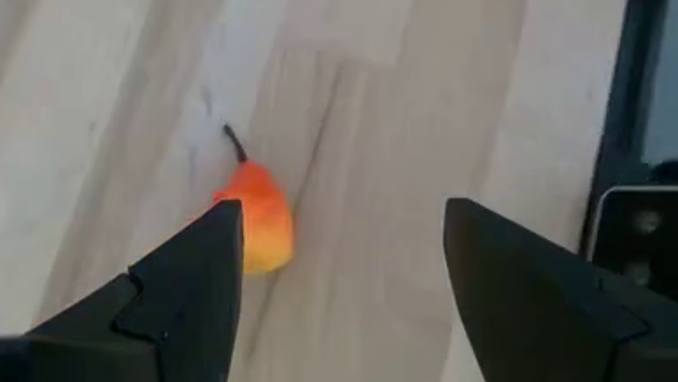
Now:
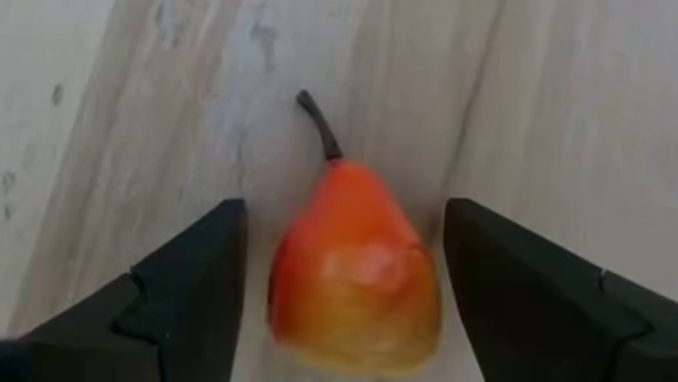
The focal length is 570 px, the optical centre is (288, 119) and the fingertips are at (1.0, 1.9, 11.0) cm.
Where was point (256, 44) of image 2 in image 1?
[202, 100]
